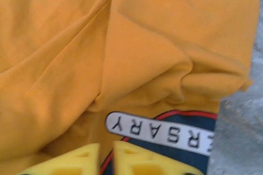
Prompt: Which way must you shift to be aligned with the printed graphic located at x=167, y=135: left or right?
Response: Right

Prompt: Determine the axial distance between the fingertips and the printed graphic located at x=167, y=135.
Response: 51 mm

